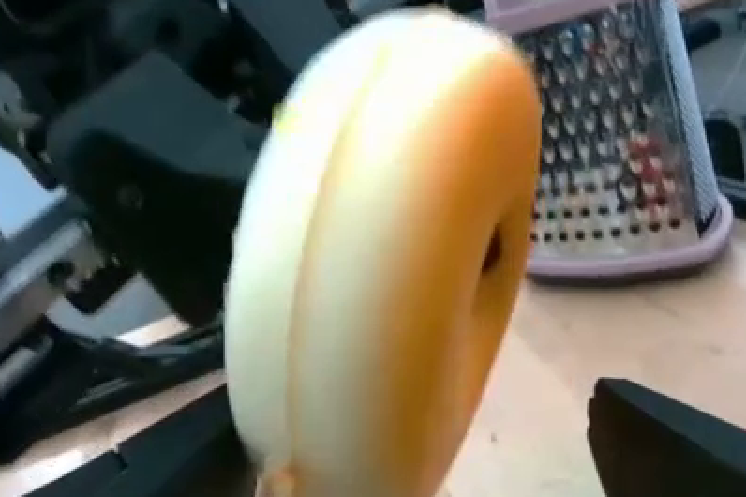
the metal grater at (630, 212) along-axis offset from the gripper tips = 32.0cm.
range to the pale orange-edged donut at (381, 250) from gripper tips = 4.3cm.
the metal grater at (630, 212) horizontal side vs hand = Right.
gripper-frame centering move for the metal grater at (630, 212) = Right 17.6cm; down 4.0cm.
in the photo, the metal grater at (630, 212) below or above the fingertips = Above.
